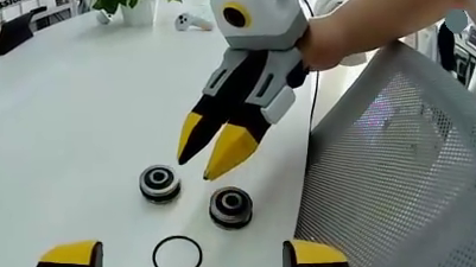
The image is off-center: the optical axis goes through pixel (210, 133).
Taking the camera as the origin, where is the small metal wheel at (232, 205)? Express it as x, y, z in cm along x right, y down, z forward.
2.7, 7.3, 23.0
